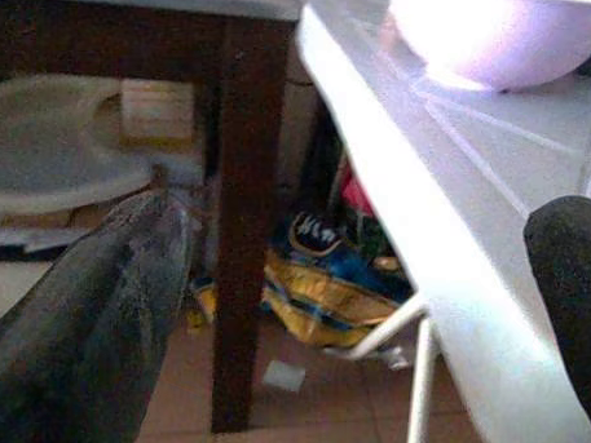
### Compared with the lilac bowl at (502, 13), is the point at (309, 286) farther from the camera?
Yes.

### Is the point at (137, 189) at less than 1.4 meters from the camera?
Yes.

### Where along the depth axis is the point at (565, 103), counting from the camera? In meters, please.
~0.312 meters.

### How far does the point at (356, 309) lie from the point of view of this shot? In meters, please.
~0.831 meters.

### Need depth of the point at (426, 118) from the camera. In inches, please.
~10.5 inches.

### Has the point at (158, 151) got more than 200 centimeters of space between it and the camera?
No.

